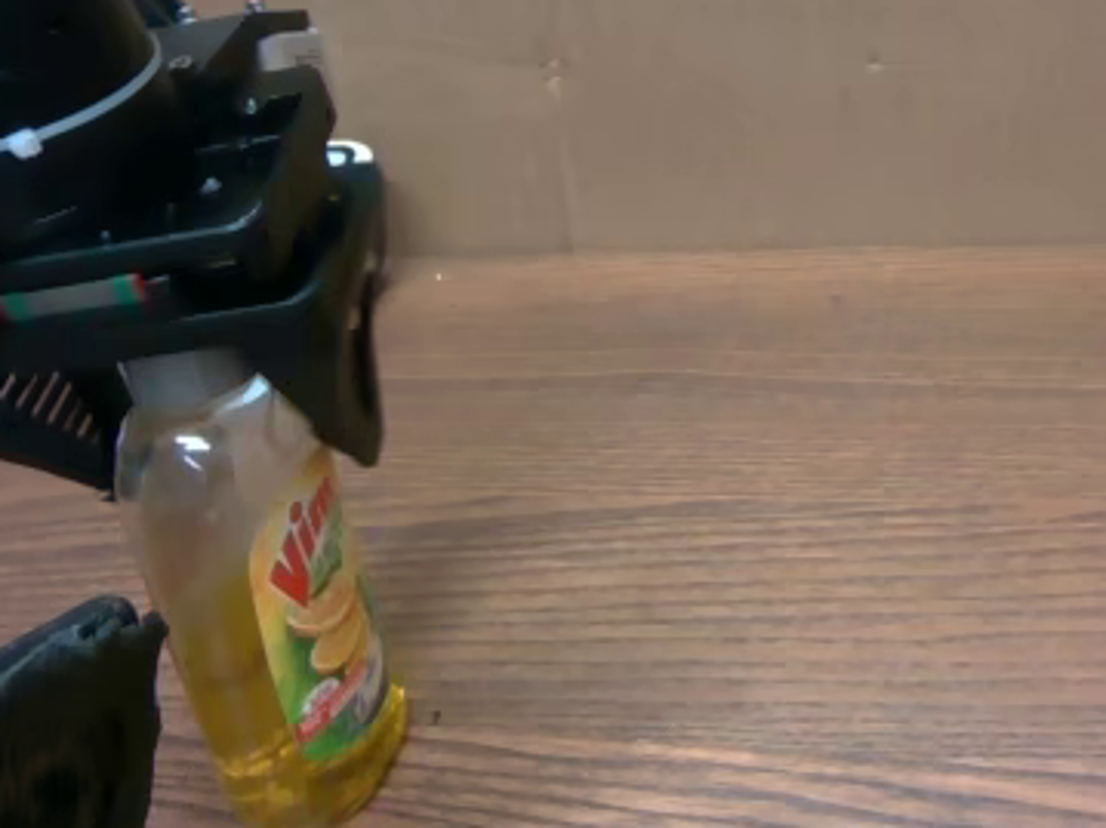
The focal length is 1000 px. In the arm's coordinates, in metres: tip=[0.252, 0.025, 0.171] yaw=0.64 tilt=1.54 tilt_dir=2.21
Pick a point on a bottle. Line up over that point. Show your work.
Bottle: pixel (232, 512)
Going straight down, the gripper lands: below the picture
Error right in the picture ≈ -0.118 m
Error up in the picture ≈ 0.126 m
Picture right, in the arm's axes = (cos(yaw), sin(yaw)) = (cos(0.64), sin(0.64)) = (0.802, 0.597)
Picture up, in the arm's axes = (-sin(yaw), cos(yaw)) = (-0.597, 0.802)
Move = error right × picture right + error up × picture up = -0.118 × (0.802, 0.597) + 0.126 × (-0.597, 0.802) = (-0.170, 0.031) m
Target = tip + move = (0.252, 0.025) + (-0.170, 0.031) = (0.082, 0.056) m
Length of the move = √((-0.170)² + 0.031²) = 0.173 m
Lined up before moving (within 0.02 m)? 0.173 ≥ 0.02, so no
